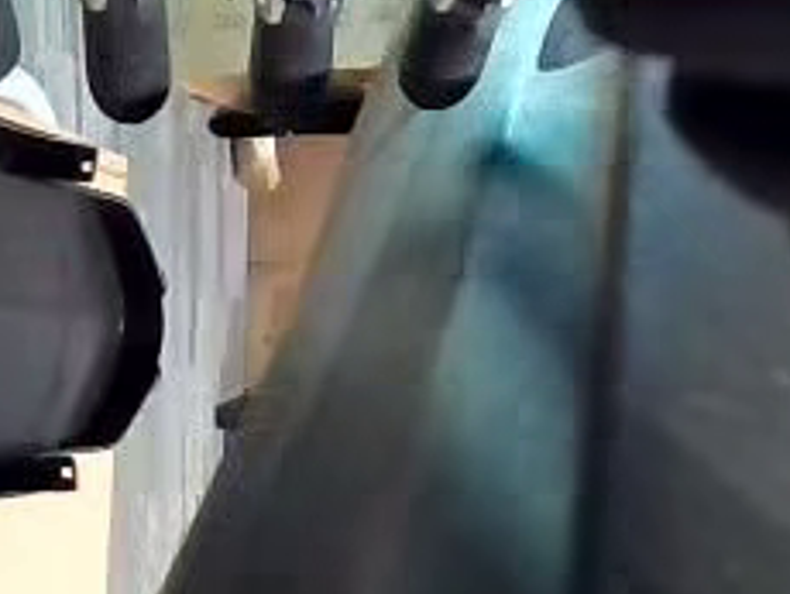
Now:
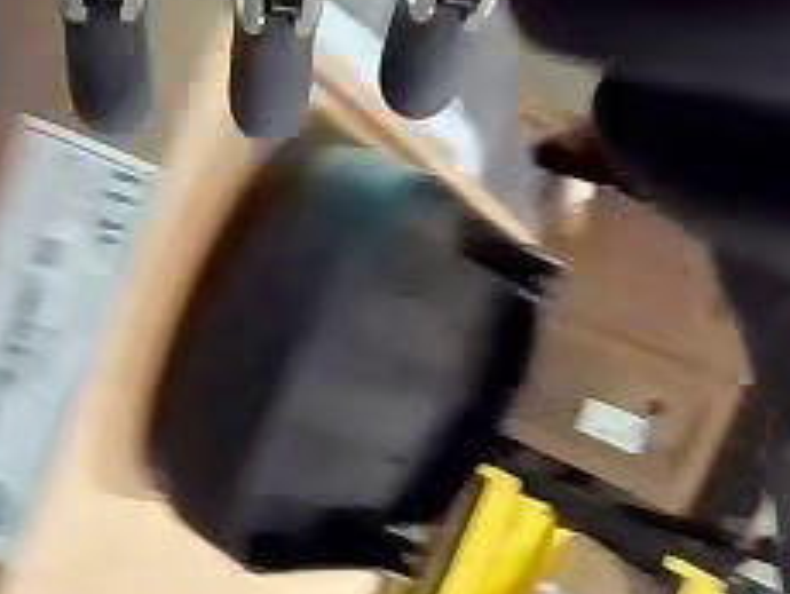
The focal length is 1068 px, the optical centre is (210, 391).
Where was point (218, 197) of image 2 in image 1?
out of view
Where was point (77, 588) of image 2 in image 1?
out of view
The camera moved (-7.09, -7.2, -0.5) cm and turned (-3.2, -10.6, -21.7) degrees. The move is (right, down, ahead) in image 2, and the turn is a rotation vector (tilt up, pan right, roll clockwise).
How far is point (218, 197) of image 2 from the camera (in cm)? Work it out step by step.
Match in image 1: out of view, so can't triangulate
Depth by eye ≈ 33.6 cm
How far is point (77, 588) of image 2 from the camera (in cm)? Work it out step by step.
Match in image 1: out of view, so can't triangulate
Depth by eye ≈ 36.2 cm
